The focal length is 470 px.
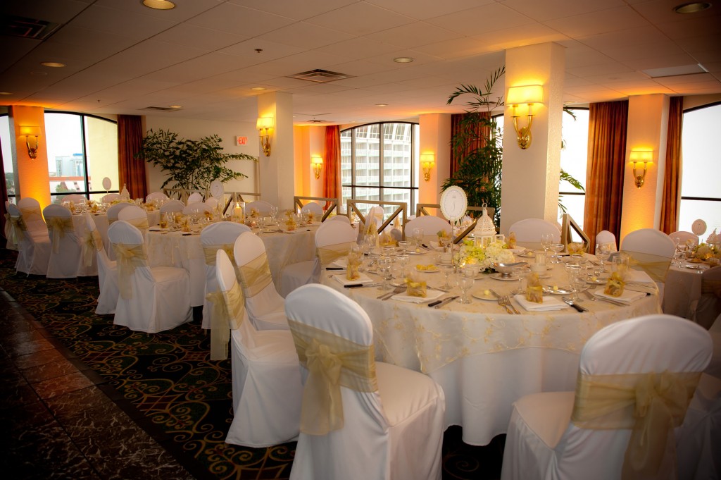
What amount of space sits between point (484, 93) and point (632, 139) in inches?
114

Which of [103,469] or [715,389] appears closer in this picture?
[715,389]

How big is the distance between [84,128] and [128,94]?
13.7 feet

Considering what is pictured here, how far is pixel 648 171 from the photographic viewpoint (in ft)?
27.6

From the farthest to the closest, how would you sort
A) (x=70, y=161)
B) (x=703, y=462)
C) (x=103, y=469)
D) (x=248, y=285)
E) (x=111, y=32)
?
(x=70, y=161)
(x=111, y=32)
(x=248, y=285)
(x=103, y=469)
(x=703, y=462)

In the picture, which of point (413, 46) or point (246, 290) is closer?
point (246, 290)

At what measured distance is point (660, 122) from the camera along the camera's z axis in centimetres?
827

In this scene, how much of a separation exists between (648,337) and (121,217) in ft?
19.5

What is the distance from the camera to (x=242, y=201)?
33.1ft

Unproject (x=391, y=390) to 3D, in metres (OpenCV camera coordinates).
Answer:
(0.14, 0.71, 2.22)

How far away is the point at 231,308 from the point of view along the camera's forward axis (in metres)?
2.69

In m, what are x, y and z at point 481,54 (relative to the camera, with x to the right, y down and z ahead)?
(1.43, -2.19, 5.57)

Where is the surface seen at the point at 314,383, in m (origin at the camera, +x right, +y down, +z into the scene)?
(-0.20, 0.62, 2.05)

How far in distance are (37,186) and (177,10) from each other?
27.8 feet

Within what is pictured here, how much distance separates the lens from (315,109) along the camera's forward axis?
10.8 metres

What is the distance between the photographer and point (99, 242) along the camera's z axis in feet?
17.0

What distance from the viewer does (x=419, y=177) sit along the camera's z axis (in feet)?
39.5

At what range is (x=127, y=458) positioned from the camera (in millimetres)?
2695

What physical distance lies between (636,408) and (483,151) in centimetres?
522

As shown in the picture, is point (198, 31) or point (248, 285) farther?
point (198, 31)

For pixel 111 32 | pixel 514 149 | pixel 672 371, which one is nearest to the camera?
pixel 672 371

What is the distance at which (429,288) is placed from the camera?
112 inches

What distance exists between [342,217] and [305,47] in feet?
6.36
